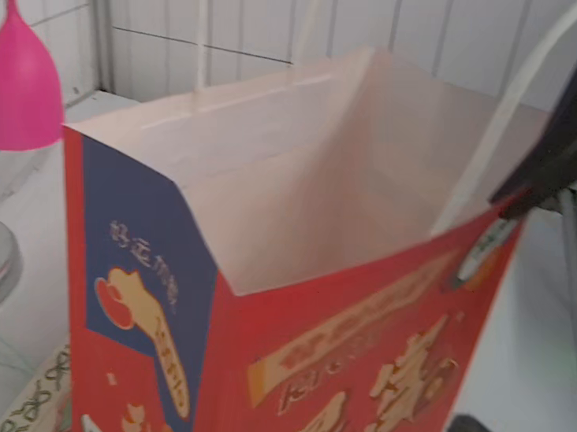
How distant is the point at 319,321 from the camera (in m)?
0.187

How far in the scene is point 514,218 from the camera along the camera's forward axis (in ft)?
0.784

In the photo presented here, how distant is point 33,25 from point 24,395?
1.700 feet

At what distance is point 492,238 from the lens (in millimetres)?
247

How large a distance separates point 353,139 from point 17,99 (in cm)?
30.0

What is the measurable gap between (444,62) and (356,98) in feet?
1.384

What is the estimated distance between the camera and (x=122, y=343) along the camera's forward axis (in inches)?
8.28

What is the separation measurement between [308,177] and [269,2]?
483 mm

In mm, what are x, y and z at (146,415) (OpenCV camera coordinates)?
(-58, 73, 215)

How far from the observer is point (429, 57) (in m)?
0.721

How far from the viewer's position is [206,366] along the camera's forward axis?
0.173 m

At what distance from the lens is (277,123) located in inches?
11.92

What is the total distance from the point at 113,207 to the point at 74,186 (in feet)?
0.094

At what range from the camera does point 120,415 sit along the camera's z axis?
0.769 ft

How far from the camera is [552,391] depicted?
522mm

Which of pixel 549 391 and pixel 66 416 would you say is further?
pixel 549 391

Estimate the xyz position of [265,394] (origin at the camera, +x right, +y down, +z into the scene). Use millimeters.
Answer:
(-10, 54, 189)

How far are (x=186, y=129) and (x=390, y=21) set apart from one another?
52.6 cm

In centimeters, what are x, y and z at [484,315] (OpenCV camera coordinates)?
(9.0, 4.2, 29.6)
